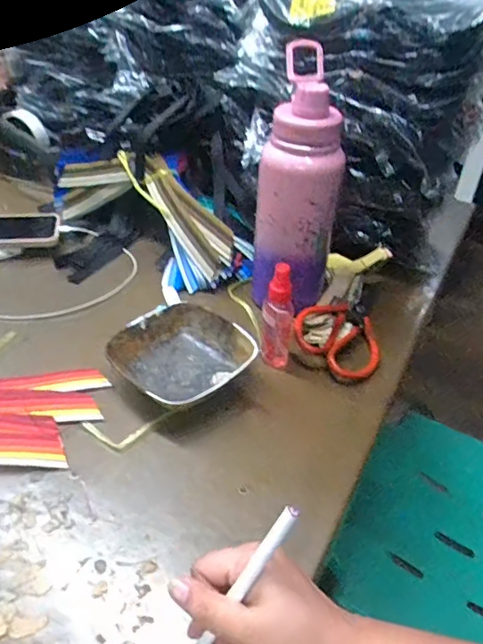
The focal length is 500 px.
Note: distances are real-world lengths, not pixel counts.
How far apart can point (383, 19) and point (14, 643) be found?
64.5 centimetres

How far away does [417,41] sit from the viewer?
54.2cm

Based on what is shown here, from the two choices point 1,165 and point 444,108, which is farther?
point 1,165

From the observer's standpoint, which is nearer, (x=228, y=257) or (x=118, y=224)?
(x=228, y=257)

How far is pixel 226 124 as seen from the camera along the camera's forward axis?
2.458 feet

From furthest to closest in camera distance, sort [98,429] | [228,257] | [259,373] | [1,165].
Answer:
[1,165] > [228,257] > [259,373] > [98,429]

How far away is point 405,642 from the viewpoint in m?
0.296

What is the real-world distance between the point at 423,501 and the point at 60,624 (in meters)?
0.603

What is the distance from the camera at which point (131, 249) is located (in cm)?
72.5

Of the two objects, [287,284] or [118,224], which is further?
[118,224]

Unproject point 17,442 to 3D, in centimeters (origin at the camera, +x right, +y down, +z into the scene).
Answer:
(-20.2, 10.9, 44.8)

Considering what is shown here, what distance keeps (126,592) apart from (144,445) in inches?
5.07

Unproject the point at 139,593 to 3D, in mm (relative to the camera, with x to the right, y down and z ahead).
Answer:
(-74, 196, 358)

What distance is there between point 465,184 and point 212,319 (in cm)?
145.3

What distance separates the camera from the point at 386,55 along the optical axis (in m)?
0.555

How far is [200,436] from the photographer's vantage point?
0.473 m

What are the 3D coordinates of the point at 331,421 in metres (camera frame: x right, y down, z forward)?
(0.092, 0.101, 0.505)

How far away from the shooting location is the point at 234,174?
0.735 meters

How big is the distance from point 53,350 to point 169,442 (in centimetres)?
18.5

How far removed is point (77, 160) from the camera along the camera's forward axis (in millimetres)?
763

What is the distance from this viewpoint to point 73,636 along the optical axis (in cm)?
33.5

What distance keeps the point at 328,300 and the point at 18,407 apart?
37.4 cm

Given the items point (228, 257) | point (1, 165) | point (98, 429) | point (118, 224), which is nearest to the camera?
point (98, 429)
